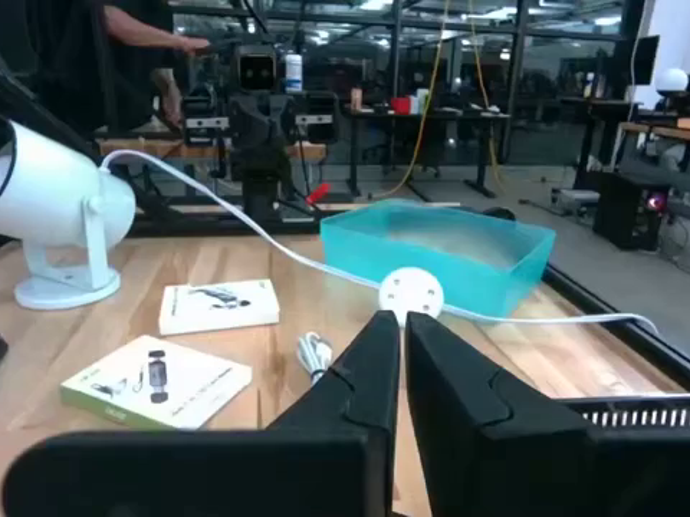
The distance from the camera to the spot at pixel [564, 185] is 4.666 m.
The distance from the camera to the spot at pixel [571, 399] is 0.288 m.
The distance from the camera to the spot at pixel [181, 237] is 0.734 m.
